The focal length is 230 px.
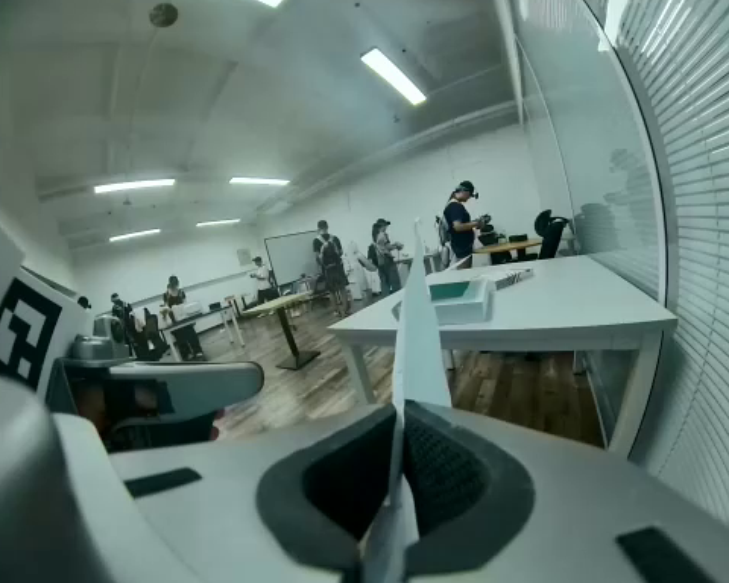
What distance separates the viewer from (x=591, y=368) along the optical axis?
2.947 feet

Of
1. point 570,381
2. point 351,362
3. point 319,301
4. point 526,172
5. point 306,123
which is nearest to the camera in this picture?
point 351,362

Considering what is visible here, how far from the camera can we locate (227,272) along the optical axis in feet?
20.708

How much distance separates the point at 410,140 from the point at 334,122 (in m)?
1.538

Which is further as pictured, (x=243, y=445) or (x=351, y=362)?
(x=351, y=362)

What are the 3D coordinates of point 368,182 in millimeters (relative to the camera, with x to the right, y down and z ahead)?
(40, -2355, 4721)

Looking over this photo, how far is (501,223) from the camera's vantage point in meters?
3.255

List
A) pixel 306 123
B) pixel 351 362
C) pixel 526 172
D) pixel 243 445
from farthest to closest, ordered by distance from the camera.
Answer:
pixel 306 123, pixel 526 172, pixel 351 362, pixel 243 445

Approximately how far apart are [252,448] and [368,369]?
2055mm

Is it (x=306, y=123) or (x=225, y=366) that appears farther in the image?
(x=306, y=123)

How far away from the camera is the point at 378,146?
173.24 inches

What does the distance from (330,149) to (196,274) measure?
187.94 inches

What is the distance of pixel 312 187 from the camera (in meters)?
5.136

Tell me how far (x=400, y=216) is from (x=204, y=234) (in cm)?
538.0

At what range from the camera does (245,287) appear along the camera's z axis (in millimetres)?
6658

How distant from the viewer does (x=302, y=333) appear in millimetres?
3762

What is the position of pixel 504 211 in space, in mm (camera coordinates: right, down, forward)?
(2250, -1318, 3178)

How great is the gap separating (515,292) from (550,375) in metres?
0.946

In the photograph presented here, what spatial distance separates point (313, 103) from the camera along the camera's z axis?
10.376 feet

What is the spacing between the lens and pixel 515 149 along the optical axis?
282.1 cm

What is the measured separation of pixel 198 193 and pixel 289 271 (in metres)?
3.374

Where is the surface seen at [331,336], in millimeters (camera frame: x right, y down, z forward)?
(-470, 634, 3249)
